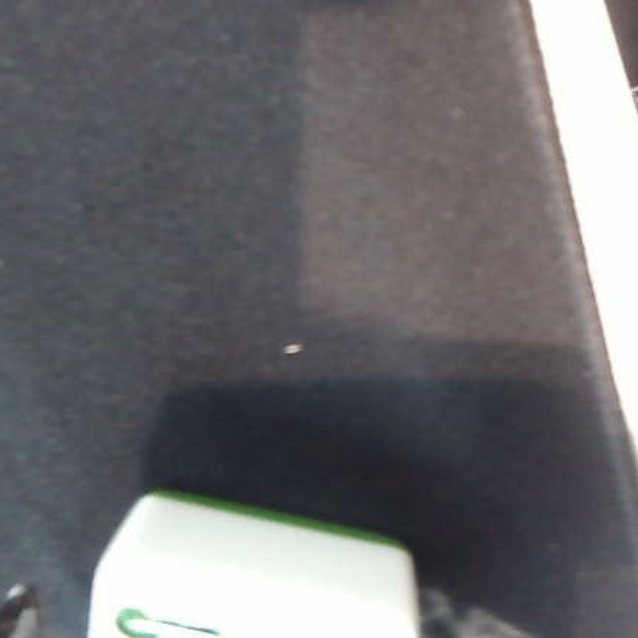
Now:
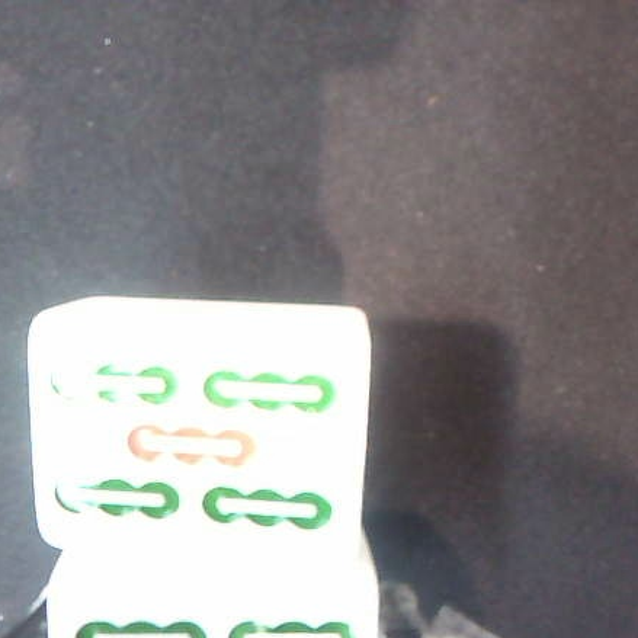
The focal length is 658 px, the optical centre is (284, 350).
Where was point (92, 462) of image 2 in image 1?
out of view
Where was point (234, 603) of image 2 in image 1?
out of view
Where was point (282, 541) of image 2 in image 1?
out of view
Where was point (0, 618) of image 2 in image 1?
out of view
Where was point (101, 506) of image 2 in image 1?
out of view
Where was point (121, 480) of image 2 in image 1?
out of view
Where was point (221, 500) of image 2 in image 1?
out of view
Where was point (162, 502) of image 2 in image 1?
out of view
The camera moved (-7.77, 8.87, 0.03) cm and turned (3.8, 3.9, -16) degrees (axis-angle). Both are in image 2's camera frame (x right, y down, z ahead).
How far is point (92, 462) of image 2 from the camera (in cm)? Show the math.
Match in image 1: out of view, so can't triangulate
Depth by eye ≈ 9.0 cm
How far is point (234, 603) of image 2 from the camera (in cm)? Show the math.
Match in image 1: out of view, so can't triangulate
Depth by eye ≈ 8.7 cm
